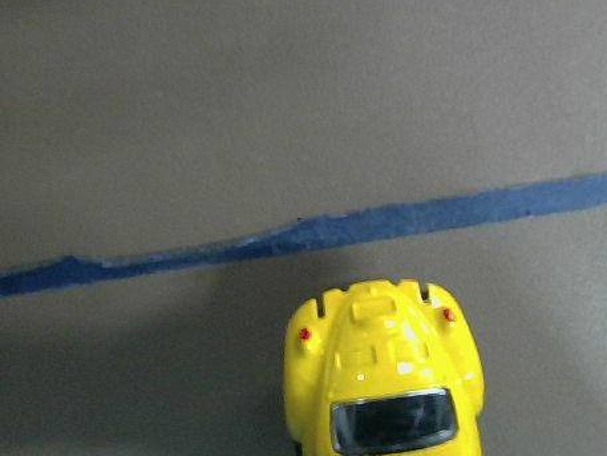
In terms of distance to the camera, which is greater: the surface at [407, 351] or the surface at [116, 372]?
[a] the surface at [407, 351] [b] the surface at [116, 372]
[b]
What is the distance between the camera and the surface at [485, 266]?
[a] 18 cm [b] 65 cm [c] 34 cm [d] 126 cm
[a]
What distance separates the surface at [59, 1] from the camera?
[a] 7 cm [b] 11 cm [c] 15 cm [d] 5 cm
[c]
